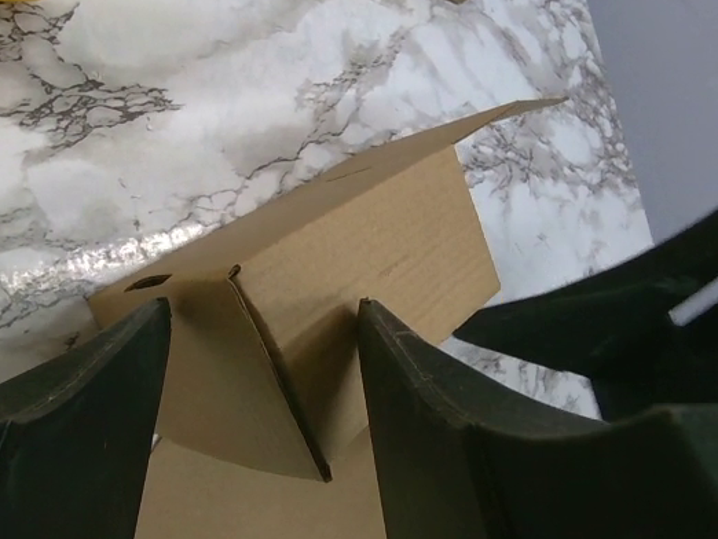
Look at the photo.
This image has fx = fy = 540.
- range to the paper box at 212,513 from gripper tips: 12 cm
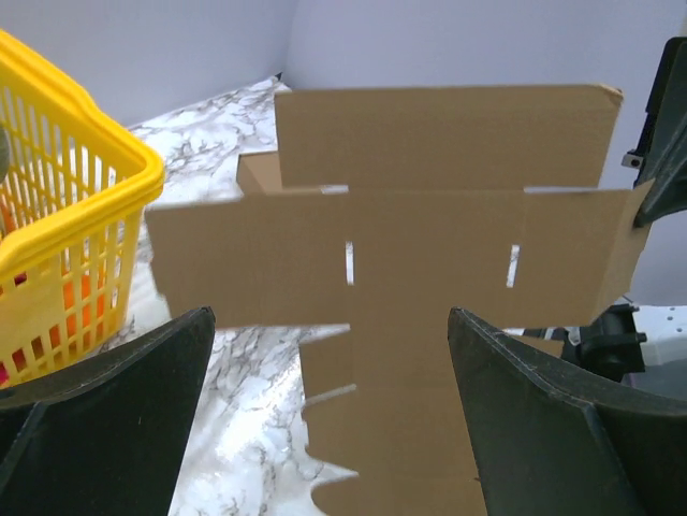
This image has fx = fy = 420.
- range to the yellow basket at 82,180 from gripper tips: 32 cm
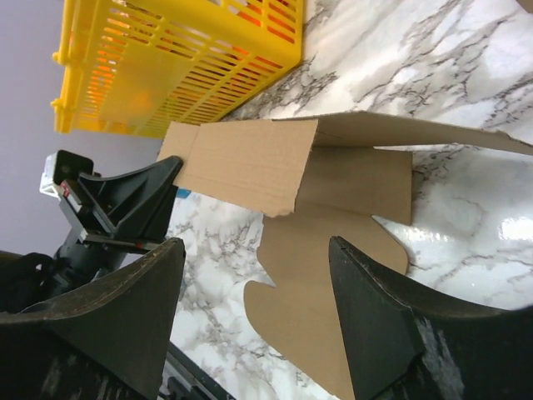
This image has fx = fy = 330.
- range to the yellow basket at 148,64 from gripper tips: 32 cm
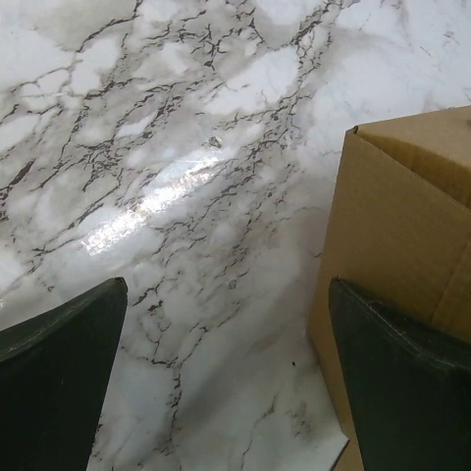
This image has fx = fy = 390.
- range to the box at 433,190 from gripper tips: 8 cm
